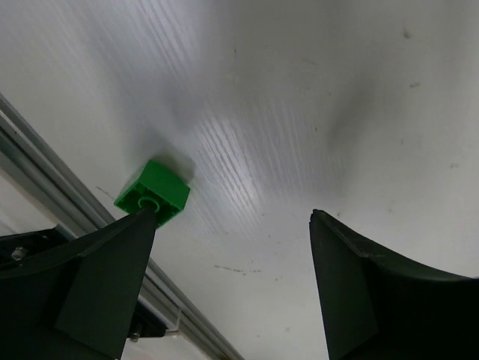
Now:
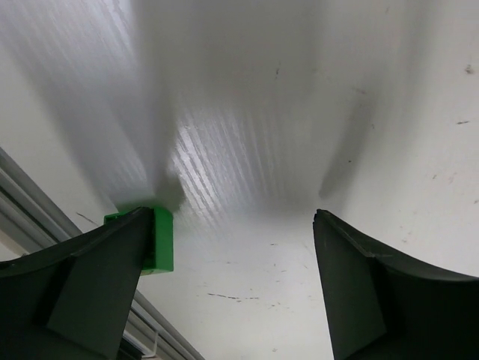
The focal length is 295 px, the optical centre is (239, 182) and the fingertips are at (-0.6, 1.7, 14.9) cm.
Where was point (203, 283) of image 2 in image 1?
[209, 255]
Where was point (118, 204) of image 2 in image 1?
[137, 174]
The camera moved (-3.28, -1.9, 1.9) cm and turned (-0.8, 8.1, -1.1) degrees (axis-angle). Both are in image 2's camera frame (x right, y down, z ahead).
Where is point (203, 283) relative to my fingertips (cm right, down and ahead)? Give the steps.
Same point in image 1: (209, 255)
Lens distortion: small
Corrected for the turn = (209, 255) rotated by (0.8, -8.1, 1.1) degrees = (165, 251)
Parallax in x = 165 - 203 = -38 px
Pixels from centre = 165 - 239 = -74 px
Depth = (focal length × move right - pixels from centre × move ahead) / parallax = (295 × (-3.28) - (-74) × 1.9) / (-38) = (-967.6 - (-140.6)) / (-38) = -827 / (-38) = 21.8 cm
Right of the camera = (x - centre x) × depth / focal length = (203 - 239) × 21.8 / 295 = -2.7 cm
Down from the camera = (y - centre y) × depth / focal length = (283 - 182) × 21.8 / 295 = 7.5 cm
Offset = (right, down, depth) - fingertips = (-2.7, 7.5, 21.8) - (-0.6, 1.7, 14.9) = (-2.1, 5.8, 6.9) cm
Between the fingers? no
